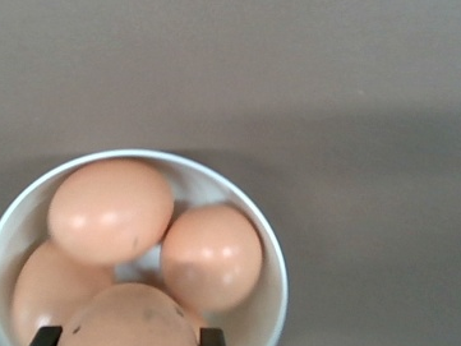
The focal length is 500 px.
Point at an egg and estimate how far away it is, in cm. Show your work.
Pixel: (211, 247)
Edge pixels: (211, 204), (211, 310)
Size in the image = 310 − 204 = 106 px
Actual size ≈ 4.2 cm
Depth = focal length × actual size / size in the image = 500 × 4.2 / 106 = 19.8 cm
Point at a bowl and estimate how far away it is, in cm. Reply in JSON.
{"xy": [252, 326], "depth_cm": 20.7}
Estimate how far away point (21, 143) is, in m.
0.226
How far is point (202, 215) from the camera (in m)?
0.196
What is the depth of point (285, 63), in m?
0.214
